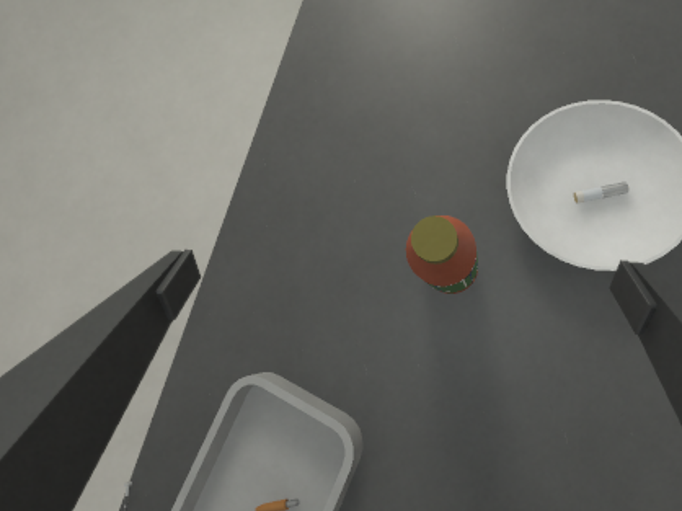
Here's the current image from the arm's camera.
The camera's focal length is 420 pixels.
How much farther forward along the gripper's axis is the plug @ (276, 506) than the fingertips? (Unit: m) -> Roughly 0.077 m.
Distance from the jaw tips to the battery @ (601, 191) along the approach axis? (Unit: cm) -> Roughly 24.6 cm.
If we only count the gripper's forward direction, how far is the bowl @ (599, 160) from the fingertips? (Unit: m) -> Roughly 0.277 m.
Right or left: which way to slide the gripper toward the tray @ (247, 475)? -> Left.
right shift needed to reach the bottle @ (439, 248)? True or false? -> True.
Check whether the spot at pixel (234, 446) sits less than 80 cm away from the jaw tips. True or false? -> True.
